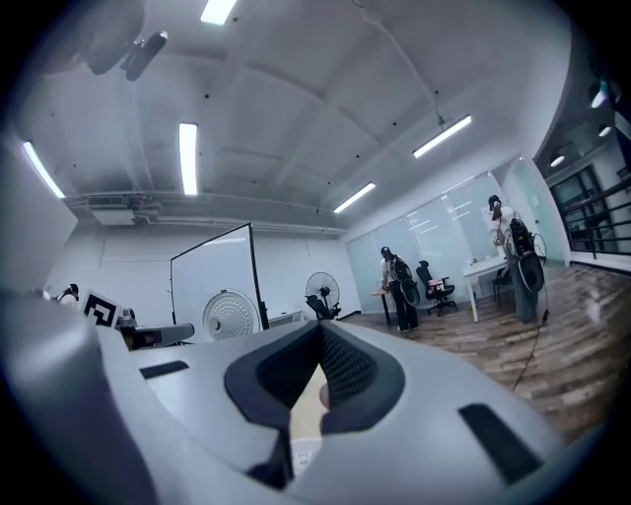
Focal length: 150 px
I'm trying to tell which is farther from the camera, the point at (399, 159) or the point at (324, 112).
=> the point at (399, 159)
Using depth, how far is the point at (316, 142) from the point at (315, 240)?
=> 2.75 metres
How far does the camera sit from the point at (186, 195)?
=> 2.31 metres
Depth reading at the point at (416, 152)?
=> 2.04 metres
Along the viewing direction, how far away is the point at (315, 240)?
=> 4.64 metres
